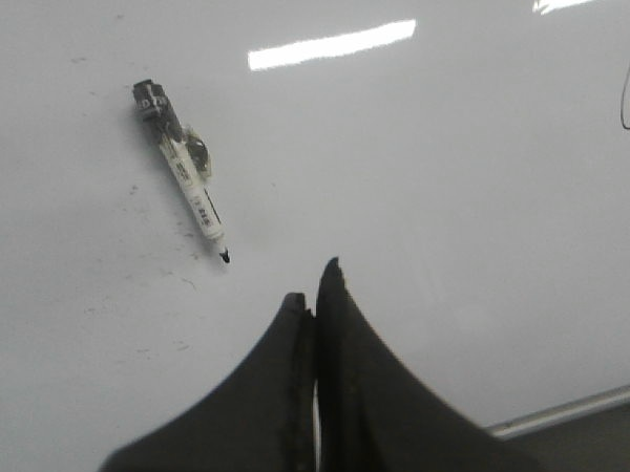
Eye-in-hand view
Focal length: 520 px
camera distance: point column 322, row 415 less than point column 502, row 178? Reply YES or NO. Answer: YES.
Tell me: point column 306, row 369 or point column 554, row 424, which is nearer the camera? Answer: point column 306, row 369
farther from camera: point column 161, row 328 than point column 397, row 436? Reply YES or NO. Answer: YES.
